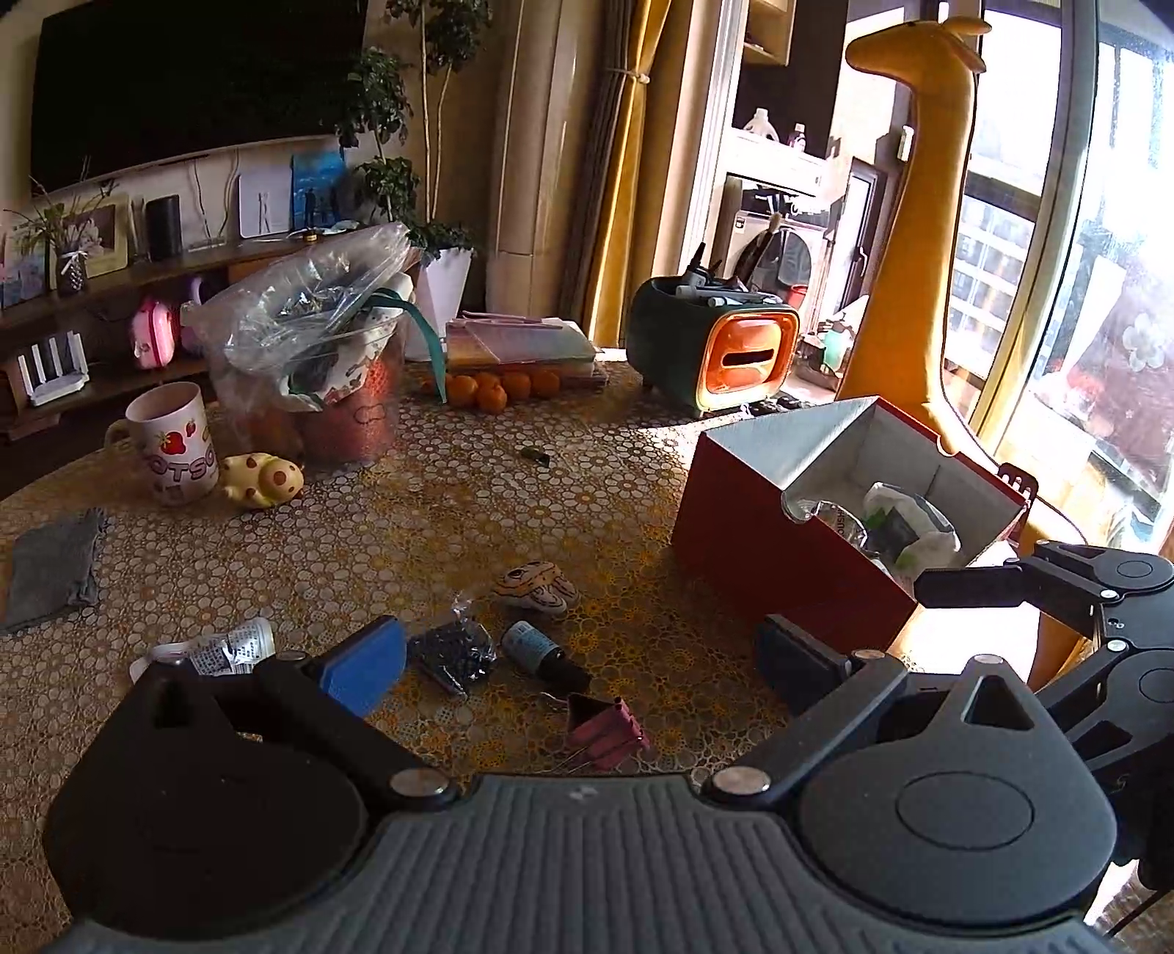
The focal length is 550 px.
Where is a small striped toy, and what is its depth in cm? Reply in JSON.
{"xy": [534, 585], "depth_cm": 37.1}
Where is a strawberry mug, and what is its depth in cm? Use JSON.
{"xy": [173, 451], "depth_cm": 39.5}
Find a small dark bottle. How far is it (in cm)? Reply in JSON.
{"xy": [544, 654], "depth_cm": 33.1}
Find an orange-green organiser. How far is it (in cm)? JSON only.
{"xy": [723, 352], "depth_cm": 62.5}
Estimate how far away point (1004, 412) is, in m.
1.007
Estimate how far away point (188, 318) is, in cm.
39.3
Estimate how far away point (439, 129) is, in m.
1.541
